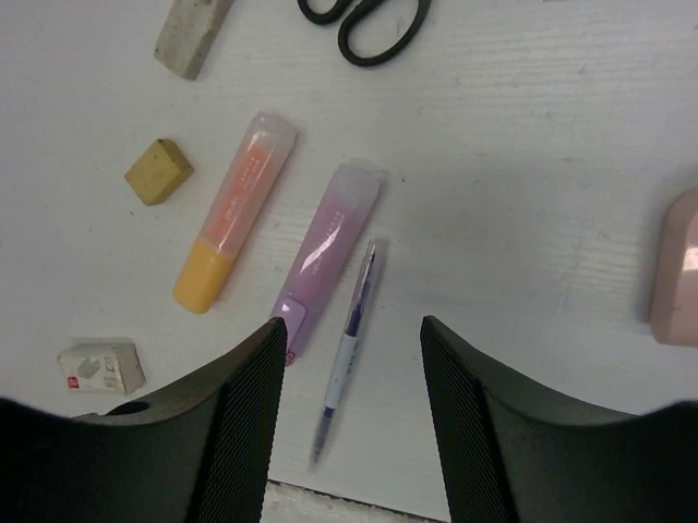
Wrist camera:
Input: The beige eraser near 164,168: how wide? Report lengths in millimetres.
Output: Something like 24 mm.
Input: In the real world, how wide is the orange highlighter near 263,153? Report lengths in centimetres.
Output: Around 2.2 cm across.
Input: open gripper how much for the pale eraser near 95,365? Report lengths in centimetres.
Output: My estimate is 3.3 cm.
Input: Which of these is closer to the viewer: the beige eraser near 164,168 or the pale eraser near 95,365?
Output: It looks like the beige eraser is nearer.
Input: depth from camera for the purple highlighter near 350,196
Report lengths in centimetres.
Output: Maybe 20.8 cm.
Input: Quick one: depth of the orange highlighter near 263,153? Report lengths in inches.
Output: 8.3 in.
